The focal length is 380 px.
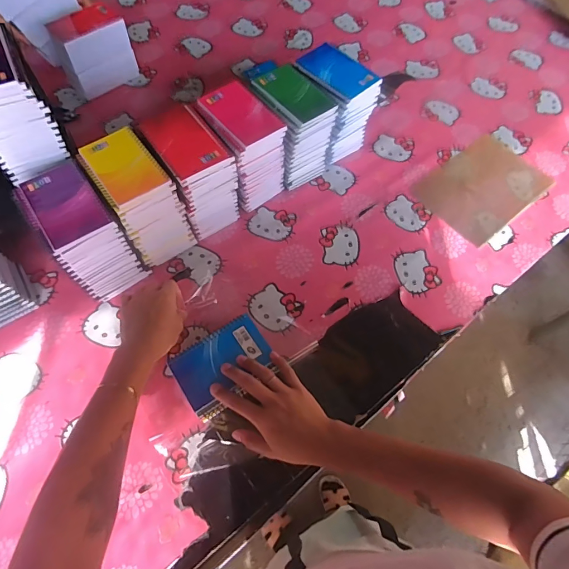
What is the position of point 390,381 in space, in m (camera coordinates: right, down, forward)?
(0.164, 0.150, 0.590)

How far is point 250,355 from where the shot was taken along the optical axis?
535mm

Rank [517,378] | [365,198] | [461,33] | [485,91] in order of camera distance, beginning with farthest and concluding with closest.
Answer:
[517,378] > [461,33] > [485,91] > [365,198]

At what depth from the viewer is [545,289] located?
1.659 m

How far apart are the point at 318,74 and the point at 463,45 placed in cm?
57.6

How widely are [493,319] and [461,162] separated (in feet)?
3.424

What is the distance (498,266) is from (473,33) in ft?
2.305

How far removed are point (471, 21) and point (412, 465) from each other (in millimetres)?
1142

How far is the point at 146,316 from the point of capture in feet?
1.613

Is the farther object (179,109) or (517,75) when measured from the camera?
(517,75)

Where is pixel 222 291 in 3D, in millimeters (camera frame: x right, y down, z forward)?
(-104, 12, 638)

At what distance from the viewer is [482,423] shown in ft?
4.497

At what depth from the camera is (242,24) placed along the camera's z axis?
0.989 m

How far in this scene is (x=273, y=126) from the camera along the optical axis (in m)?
0.592

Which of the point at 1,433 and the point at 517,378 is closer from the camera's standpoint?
the point at 1,433

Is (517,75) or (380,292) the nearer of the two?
(380,292)

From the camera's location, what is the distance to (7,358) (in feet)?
1.919

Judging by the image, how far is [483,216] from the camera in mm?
737

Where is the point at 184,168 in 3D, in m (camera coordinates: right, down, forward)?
(-0.144, -0.166, 0.549)

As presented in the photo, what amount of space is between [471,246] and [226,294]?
454mm

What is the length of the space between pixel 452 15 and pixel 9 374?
1309 millimetres

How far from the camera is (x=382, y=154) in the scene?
0.801 m

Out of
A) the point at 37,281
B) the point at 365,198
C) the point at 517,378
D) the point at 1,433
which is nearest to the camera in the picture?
the point at 1,433
